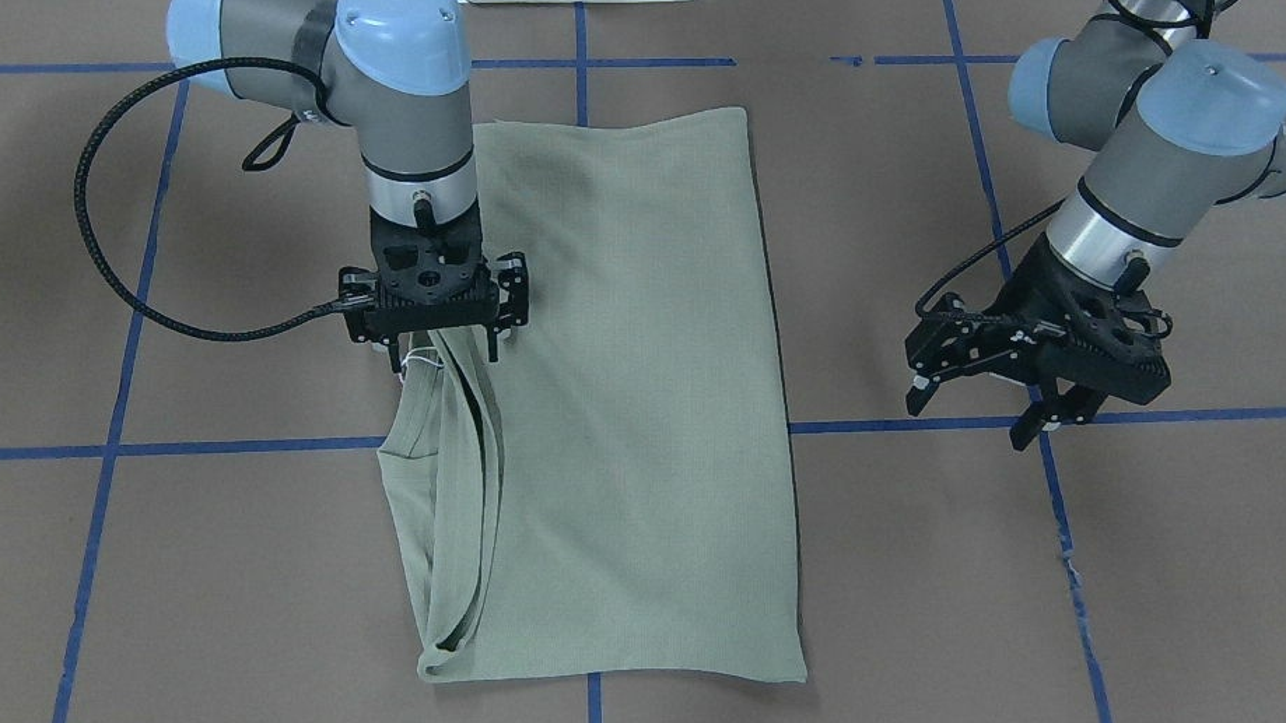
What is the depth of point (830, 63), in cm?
101.4
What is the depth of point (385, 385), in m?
0.843
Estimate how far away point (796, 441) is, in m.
0.836
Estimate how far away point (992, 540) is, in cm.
81.2
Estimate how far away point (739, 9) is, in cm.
103.8
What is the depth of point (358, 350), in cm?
85.3
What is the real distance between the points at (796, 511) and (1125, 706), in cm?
29.3
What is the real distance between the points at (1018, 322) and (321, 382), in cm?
57.3
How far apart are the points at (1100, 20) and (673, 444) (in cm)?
47.5
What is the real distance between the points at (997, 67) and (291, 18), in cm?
72.7
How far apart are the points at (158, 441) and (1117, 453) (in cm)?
82.5
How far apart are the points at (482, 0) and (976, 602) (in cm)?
75.3
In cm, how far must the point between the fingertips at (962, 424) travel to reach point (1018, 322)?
12.4
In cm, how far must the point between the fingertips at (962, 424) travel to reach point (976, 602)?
15.1
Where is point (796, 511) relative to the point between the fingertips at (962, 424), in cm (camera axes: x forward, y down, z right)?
3.8, 7.7, -12.5
